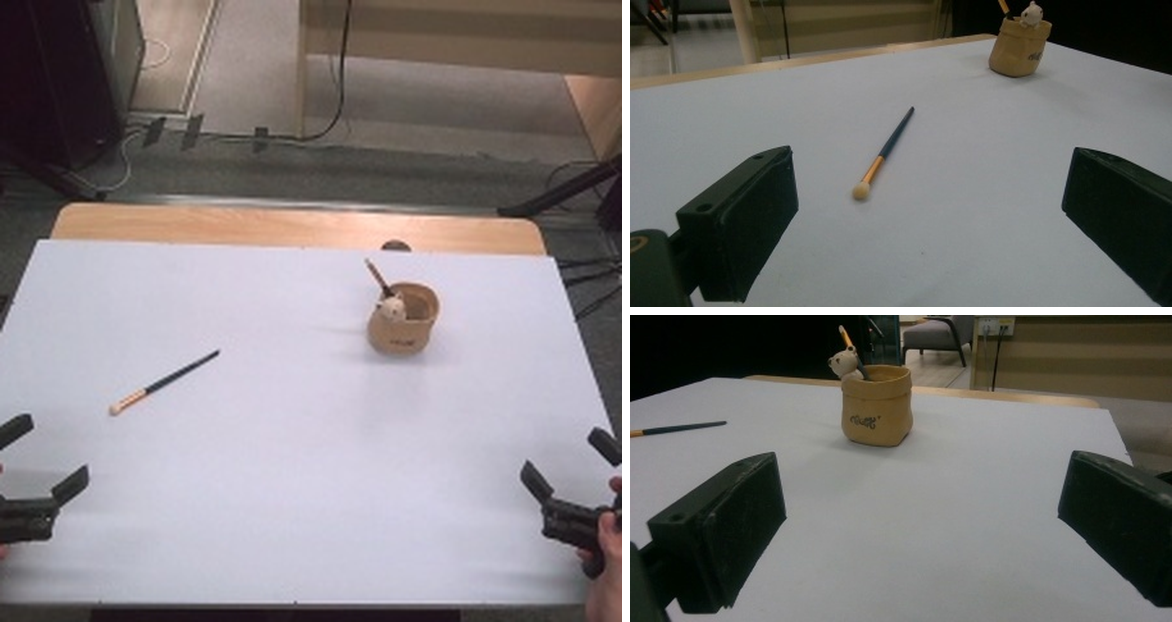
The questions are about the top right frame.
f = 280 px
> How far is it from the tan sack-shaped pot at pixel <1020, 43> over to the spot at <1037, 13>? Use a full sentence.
From the tan sack-shaped pot at pixel <1020, 43> to the spot at <1037, 13> it is 1.7 inches.
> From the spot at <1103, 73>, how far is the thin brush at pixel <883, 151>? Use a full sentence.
The spot at <1103, 73> and the thin brush at pixel <883, 151> sit about 18.5 inches from each other.
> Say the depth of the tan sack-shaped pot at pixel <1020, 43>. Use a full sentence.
Measured from the camera, the tan sack-shaped pot at pixel <1020, 43> is 16.3 inches away.
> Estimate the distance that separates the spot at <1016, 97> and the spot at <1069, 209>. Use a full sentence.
Going straight from the spot at <1016, 97> to the spot at <1069, 209> covers 12.4 inches.
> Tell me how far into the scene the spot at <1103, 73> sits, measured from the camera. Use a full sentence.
The spot at <1103, 73> has a depth from the camera of 19.3 inches.
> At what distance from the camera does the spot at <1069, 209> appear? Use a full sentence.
The depth at the spot at <1069, 209> is 3.7 inches.
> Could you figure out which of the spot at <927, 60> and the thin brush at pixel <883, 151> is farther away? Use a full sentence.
Comparing how far the spot at <927, 60> and the thin brush at pixel <883, 151> are from the camera, the farther is the spot at <927, 60>.
